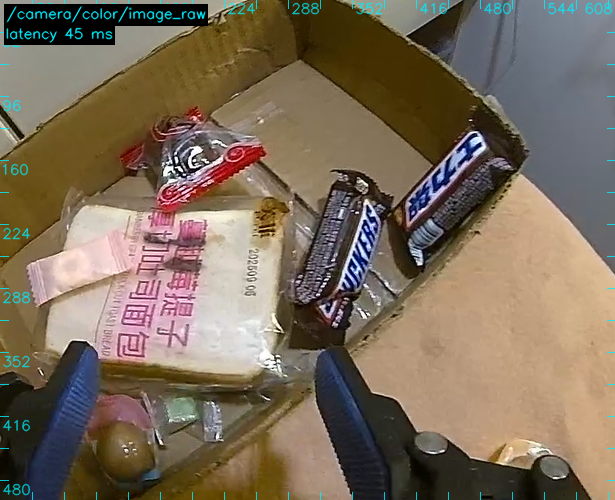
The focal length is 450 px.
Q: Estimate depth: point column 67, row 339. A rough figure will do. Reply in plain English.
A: Estimated at 0.17m.
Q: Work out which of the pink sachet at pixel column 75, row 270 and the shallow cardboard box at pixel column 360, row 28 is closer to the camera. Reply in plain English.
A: The pink sachet is nearer the lens.
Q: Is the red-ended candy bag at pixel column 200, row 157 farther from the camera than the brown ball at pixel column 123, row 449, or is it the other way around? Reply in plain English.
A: the red-ended candy bag
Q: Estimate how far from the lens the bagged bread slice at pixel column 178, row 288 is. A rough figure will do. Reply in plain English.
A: Its depth is about 0.18m.
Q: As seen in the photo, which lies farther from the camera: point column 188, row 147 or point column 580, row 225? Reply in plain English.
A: Point column 580, row 225 is further away.
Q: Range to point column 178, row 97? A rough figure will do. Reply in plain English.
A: Roughly 0.24m from the viewpoint.
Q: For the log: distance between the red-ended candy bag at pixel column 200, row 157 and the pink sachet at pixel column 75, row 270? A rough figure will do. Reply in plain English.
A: Around 0.08m, point to point.
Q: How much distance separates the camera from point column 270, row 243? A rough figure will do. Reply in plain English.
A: It's about 0.20m away.
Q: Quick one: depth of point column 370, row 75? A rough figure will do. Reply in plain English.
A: 0.25m or so.
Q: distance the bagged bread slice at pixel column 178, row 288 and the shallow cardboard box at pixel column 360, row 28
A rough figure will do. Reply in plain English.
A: That's roughly 0.17m.
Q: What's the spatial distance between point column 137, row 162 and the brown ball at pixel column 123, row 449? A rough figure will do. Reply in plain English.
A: It's about 0.16m.
